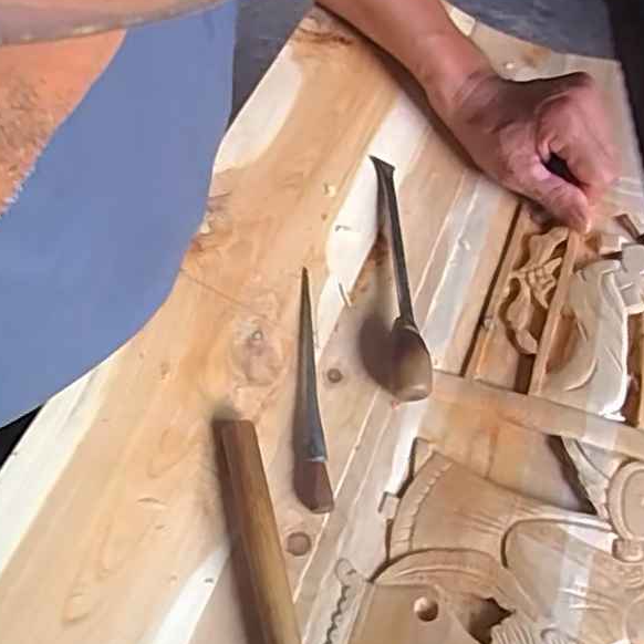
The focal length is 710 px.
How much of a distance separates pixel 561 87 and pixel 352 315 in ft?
0.698

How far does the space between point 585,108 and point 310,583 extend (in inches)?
13.83

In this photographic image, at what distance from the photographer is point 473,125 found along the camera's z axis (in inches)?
20.01

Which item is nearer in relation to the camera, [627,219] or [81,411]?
[81,411]

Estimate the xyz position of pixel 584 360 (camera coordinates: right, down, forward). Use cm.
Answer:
(16.2, 2.3, 44.4)

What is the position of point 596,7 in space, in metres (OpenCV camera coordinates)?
(0.546, -0.627, 1.391)

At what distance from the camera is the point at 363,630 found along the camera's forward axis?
375 mm

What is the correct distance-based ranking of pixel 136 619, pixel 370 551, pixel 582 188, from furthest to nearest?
pixel 582 188 > pixel 370 551 > pixel 136 619

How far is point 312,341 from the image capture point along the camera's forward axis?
0.451 m

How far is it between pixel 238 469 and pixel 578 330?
233mm

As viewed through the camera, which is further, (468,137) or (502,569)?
(468,137)

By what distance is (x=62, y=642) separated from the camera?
0.349 metres

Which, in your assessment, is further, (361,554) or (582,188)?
(582,188)

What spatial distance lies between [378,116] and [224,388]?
25.4cm

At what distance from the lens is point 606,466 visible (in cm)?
40.8

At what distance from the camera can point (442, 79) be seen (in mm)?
513

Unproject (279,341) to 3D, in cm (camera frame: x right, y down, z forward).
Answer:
(-2.7, 1.2, 44.6)

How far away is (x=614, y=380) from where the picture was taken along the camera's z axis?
0.436m

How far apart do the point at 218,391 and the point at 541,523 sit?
195 mm

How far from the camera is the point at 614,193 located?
0.512 metres

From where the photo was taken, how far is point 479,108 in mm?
506

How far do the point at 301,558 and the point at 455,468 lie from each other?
4.02 inches

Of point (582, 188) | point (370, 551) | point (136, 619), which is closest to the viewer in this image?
point (136, 619)
